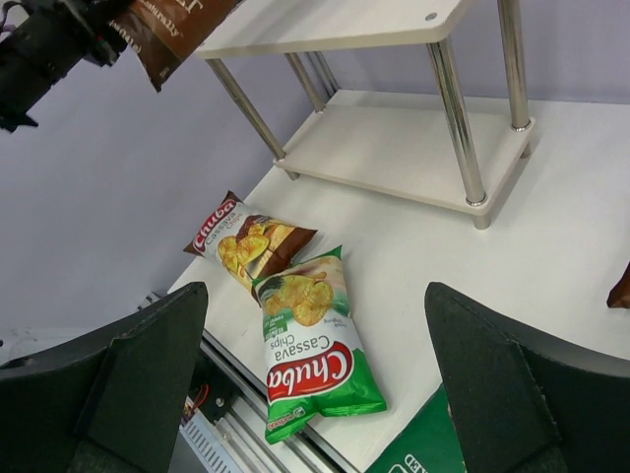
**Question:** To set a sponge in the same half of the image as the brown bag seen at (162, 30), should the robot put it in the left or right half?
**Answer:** left

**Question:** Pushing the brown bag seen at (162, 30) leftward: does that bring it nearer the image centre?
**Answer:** no

